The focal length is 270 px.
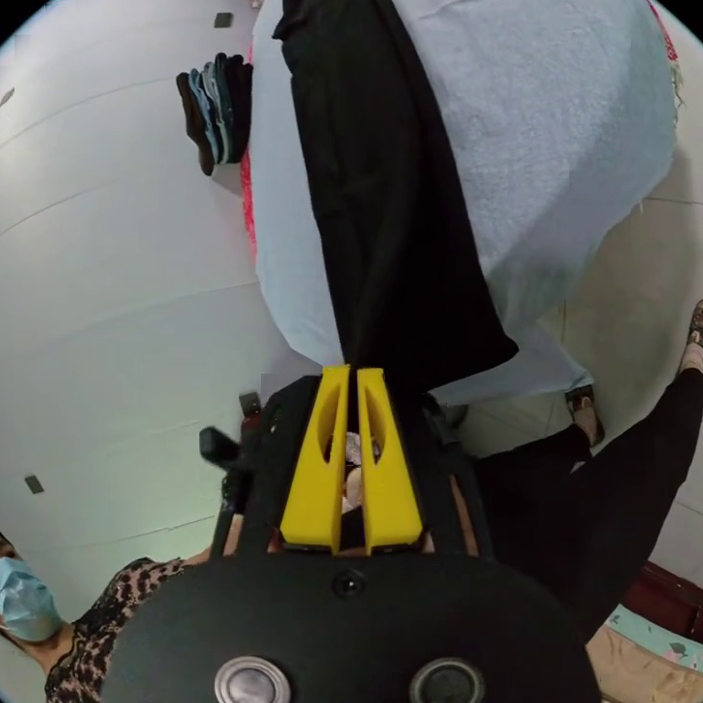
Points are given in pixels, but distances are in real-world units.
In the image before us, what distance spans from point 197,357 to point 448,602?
1469 mm

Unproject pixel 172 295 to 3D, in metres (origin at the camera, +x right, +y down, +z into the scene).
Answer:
(-0.869, -0.294, 1.131)

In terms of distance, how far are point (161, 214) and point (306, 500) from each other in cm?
146.5

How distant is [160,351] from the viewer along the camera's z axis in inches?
45.77

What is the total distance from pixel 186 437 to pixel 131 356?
0.548m

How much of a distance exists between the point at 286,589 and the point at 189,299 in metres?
1.416

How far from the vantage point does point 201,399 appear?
131.2 cm

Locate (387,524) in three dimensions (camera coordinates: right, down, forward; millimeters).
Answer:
(9, 43, 57)

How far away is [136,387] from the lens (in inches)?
44.69

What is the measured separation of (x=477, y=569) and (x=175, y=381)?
153.1 centimetres

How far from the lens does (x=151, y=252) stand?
3.380 ft

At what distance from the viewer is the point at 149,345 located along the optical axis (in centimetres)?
113.0

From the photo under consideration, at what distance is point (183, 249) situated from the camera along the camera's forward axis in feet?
3.602

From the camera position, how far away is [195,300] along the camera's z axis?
1.190m

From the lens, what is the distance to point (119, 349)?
105.6cm

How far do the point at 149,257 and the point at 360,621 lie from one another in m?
1.481

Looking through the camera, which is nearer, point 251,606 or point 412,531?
point 251,606

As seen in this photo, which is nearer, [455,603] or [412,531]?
[455,603]

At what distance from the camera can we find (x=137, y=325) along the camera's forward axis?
1.081 m

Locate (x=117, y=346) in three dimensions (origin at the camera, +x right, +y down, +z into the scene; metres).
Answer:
(-1.181, -0.060, 1.046)
